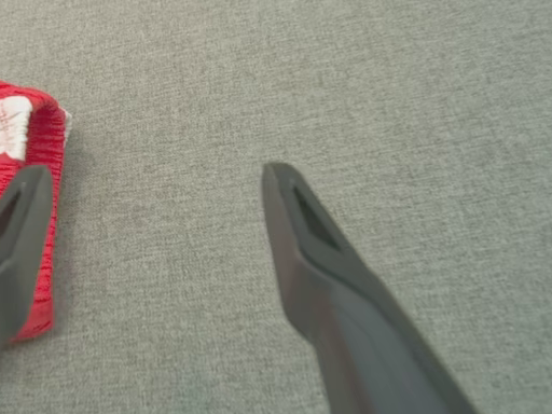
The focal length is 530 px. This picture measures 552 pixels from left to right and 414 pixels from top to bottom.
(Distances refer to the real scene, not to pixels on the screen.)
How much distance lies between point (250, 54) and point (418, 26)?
7.1 centimetres

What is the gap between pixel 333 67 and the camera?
231mm

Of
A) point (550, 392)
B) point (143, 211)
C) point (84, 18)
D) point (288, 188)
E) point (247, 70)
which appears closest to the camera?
point (288, 188)

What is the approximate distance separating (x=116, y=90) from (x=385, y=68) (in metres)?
0.12

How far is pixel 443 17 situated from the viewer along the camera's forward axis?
0.24m

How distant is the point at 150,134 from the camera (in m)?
0.22

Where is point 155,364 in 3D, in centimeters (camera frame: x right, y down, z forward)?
(-4.0, 5.4, 18.3)

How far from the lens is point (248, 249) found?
0.20 metres

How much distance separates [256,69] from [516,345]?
135 mm

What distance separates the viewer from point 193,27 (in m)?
0.25

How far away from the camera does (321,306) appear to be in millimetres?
85

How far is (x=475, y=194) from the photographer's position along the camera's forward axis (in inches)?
8.05

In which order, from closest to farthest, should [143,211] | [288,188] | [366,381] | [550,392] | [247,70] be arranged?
[366,381]
[288,188]
[550,392]
[143,211]
[247,70]

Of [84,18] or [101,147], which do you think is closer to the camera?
[101,147]

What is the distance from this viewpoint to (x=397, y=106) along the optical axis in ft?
0.73

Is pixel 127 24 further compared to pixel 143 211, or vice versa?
pixel 127 24

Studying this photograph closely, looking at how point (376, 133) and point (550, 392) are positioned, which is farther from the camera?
point (376, 133)

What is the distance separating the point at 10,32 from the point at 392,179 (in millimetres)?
204

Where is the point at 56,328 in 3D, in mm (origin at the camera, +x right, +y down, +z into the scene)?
(-79, 45, 188)

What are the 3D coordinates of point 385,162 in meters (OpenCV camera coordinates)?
(0.039, -0.017, 0.211)

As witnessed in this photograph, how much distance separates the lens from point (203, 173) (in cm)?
21.1

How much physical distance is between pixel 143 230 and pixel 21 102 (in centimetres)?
7.0
